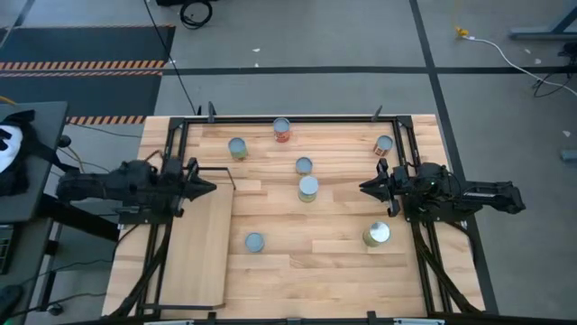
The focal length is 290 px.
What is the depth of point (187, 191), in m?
0.757
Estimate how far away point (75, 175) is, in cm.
80.6
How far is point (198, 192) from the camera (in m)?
0.791
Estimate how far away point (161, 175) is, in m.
0.784
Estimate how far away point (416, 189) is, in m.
0.853
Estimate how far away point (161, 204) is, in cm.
91.4
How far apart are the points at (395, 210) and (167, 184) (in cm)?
62.6
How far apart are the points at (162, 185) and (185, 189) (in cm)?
6.2
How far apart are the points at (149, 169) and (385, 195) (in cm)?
65.0
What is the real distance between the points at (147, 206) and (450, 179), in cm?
93.3
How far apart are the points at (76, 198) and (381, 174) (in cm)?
93.5
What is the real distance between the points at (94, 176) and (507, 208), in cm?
122.0
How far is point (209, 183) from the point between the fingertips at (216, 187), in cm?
2.2
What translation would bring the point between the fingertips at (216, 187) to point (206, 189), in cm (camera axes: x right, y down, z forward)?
-2.6, 0.4, -1.3
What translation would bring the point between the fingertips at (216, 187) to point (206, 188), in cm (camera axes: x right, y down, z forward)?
-2.6, 0.1, -1.5
